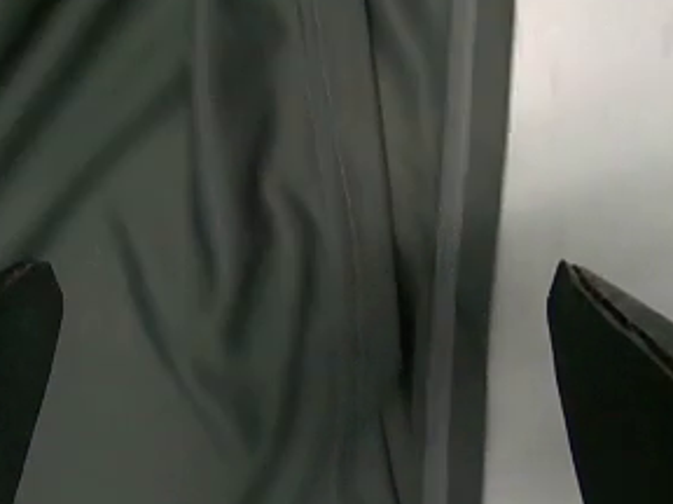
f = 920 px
the surface at (239, 236) distance to camera	29 centimetres
the surface at (209, 234) z-depth	29 centimetres
the surface at (92, 323) depth value	29 centimetres
line length the surface at (382, 155) to the surface at (239, 236)	5 centimetres
